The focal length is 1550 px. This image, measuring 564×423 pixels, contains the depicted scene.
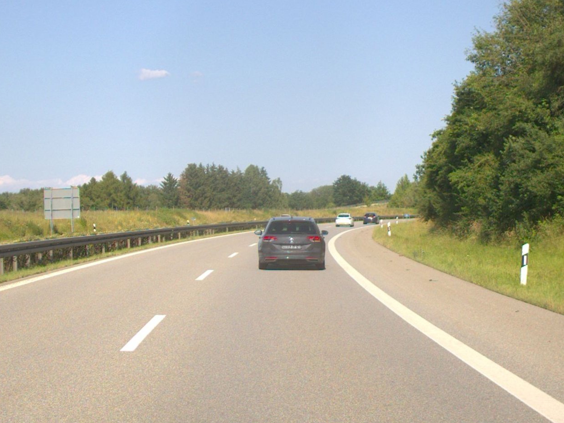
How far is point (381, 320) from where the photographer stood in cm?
2170

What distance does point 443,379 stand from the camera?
14.2 m

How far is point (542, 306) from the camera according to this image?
25641 millimetres

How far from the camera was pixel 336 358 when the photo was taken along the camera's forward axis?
1612 centimetres

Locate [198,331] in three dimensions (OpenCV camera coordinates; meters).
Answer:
(-1.05, 1.49, 19.37)

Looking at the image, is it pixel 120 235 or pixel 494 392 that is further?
pixel 120 235

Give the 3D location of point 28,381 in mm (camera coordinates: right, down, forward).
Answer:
(-2223, 1487, 13575)

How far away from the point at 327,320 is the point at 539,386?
8.10 meters

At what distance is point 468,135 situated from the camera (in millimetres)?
76028

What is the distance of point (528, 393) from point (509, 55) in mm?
61945

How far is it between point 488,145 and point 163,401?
2409 inches

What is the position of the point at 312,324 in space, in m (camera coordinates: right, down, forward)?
(0.41, 1.52, 21.04)

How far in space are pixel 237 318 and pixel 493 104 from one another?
48.7 m

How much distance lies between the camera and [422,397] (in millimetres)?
12821

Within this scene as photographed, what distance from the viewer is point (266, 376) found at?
1443 cm

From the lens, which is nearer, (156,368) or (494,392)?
(494,392)

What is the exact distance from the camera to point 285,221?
130 feet

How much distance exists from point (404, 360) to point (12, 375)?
13.4 feet

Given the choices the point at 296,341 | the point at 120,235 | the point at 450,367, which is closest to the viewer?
the point at 450,367

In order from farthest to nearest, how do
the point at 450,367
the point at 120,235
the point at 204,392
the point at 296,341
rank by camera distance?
the point at 120,235
the point at 296,341
the point at 450,367
the point at 204,392

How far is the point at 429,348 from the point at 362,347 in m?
0.75

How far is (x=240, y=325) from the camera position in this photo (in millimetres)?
20439

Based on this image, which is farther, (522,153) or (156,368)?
(522,153)
